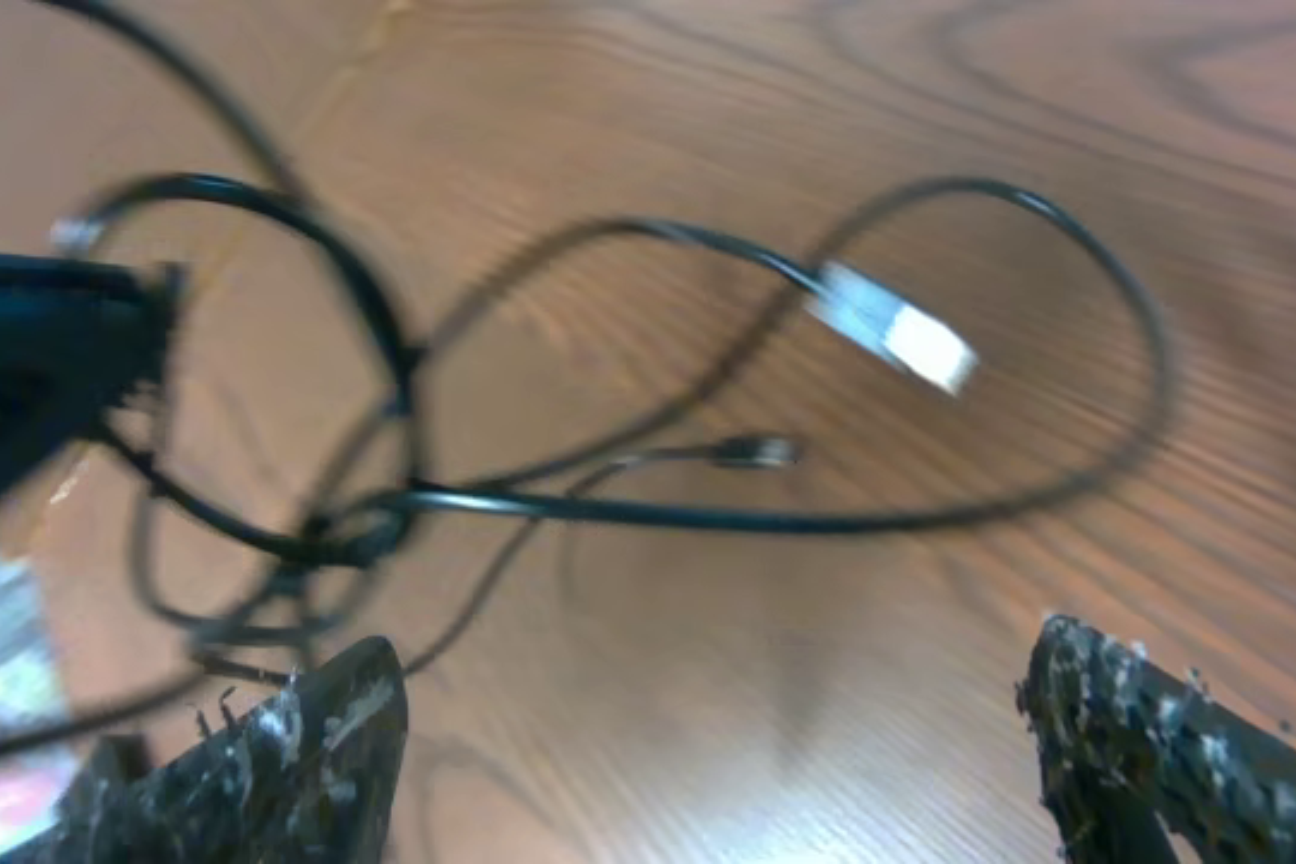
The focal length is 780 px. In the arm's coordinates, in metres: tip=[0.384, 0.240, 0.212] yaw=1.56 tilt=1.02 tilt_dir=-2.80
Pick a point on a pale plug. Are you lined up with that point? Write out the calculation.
Pale plug: pixel (901, 339)
Spot straight below the gripper: (1013, 802)
Error right in the image ≈ -0.014 m
Error up in the image ≈ 0.187 m
Image right, in the arm's axes = (cos(yaw), sin(yaw)) = (cos(1.56), sin(1.56)) = (0.011, 1.000)
Image up, in the arm's axes = (-sin(yaw), cos(yaw)) = (-1.000, 0.011)
Move = error right × image right + error up × image up = -0.014 × (0.011, 1.000) + 0.187 × (-1.000, 0.011) = (-0.187, -0.012) m
Goal = tip + move = (0.384, 0.240) + (-0.187, -0.012) = (0.197, 0.228) m
Distance to move = √((-0.187)² + (-0.012)²) = 0.187 m
Lined up (within 0.02 m)? 0.187 ≥ 0.02, so no
